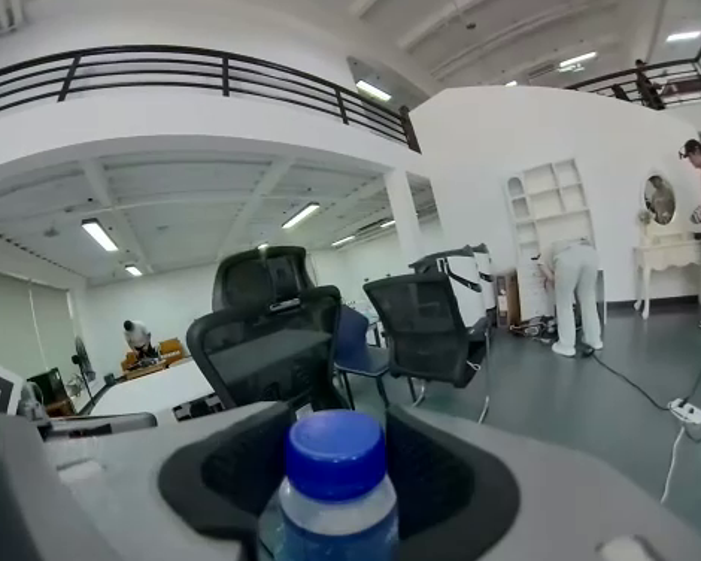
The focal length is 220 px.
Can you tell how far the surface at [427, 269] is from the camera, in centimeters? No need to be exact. Roughly 245 cm.
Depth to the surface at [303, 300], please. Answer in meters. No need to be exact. Looks like 0.66 m.
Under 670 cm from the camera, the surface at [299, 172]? Yes
